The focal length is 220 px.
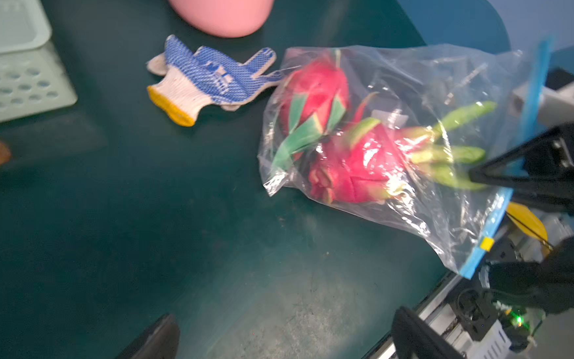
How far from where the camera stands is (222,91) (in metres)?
0.297

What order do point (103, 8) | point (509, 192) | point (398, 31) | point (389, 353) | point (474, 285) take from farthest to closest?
point (398, 31)
point (474, 285)
point (103, 8)
point (389, 353)
point (509, 192)

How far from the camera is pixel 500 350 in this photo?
0.321m

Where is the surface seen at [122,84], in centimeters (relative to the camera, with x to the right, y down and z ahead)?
(-20.8, -11.2, 27.7)

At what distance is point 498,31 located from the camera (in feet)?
1.536

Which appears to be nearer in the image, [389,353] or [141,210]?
[141,210]

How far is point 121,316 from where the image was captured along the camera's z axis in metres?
0.207

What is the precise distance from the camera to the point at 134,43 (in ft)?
0.985

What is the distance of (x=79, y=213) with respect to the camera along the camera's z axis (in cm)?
22.2

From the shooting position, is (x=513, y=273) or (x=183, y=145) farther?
(x=513, y=273)

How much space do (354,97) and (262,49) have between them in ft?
0.590

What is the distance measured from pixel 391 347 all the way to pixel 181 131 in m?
0.367

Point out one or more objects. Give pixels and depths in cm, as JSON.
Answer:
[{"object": "yellow slider", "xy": [487, 243], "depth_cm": 22.9}]

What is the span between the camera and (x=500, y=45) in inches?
18.54

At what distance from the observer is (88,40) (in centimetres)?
28.1

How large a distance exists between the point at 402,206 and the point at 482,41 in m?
0.495

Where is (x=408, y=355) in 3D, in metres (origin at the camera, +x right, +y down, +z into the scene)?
(0.044, 0.060, 0.079)

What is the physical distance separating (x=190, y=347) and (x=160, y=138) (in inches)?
8.79
